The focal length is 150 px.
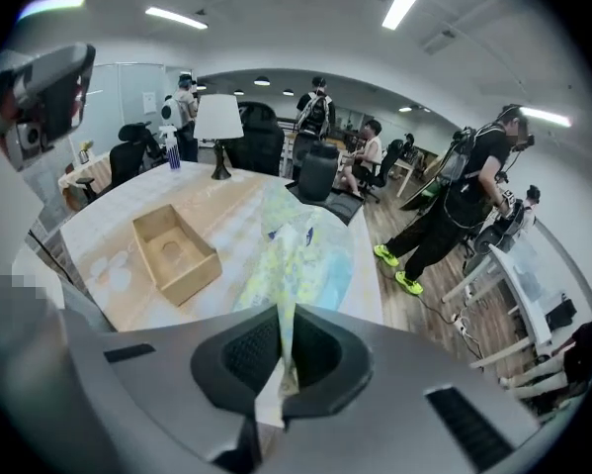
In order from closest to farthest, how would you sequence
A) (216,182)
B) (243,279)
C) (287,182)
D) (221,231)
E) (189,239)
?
1. (243,279)
2. (189,239)
3. (221,231)
4. (216,182)
5. (287,182)

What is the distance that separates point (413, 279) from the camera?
1221 mm

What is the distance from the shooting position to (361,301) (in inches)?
12.03

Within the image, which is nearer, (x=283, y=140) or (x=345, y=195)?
(x=345, y=195)

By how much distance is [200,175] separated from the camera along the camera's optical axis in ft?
2.090

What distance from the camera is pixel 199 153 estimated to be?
332.9 cm

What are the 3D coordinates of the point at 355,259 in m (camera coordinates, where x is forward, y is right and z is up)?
(0.394, 0.163, -0.063)

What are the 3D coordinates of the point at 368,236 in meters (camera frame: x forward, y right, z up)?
(0.485, 0.247, 0.003)

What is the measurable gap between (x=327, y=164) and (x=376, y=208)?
7.392 feet

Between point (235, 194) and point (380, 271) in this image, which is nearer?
point (235, 194)

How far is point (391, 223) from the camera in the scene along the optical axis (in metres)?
2.077

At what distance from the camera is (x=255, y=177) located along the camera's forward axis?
69.1 centimetres

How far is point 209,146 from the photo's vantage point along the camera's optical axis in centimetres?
381.4

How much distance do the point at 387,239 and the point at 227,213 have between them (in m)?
1.912

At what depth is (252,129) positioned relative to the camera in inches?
27.71

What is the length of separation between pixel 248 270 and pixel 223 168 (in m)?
0.562

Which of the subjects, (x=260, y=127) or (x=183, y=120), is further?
(x=183, y=120)

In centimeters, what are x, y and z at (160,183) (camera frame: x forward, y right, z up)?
(53.3, -64.2, 25.1)

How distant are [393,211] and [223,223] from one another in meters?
2.840

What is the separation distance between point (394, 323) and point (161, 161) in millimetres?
4830

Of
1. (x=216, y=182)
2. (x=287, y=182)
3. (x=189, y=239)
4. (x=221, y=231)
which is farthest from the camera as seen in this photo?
(x=287, y=182)

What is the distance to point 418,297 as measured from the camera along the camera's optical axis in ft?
3.861

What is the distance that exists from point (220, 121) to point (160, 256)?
0.522 m
